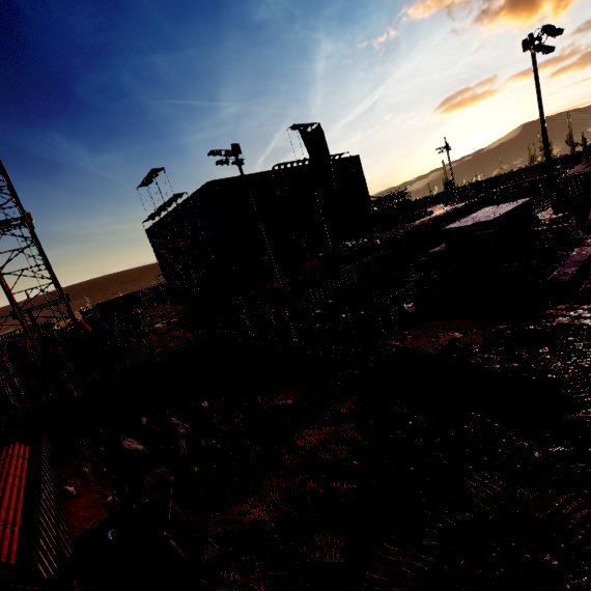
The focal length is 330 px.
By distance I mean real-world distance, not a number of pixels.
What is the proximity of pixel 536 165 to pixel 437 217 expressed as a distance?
28.0 m

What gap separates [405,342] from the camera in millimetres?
11031

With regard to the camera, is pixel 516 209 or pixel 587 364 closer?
pixel 587 364

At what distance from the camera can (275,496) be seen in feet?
21.2

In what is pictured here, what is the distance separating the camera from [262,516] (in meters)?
5.98

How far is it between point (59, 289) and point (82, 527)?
14.0 m

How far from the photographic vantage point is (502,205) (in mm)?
13563

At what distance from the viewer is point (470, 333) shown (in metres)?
10.1

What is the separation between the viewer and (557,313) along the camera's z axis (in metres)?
9.70

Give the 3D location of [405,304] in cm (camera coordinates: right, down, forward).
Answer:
(1219, 99, 3626)

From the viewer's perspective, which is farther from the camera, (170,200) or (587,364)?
(170,200)

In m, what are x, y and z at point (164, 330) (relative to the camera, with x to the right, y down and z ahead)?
(-10.77, 2.86, 27.61)

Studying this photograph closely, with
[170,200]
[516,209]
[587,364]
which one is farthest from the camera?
[170,200]

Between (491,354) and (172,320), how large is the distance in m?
27.6

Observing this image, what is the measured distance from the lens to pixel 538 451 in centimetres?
555

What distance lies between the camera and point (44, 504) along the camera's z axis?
31.9 feet

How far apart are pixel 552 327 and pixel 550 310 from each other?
1.25 meters

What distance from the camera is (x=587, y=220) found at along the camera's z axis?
1899 cm

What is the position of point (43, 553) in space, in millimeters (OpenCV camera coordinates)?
(-5946, 6073, 8003)

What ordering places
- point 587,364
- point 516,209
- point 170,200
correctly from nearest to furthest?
point 587,364 → point 516,209 → point 170,200

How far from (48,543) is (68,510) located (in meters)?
3.93

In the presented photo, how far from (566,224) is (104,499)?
2288 cm
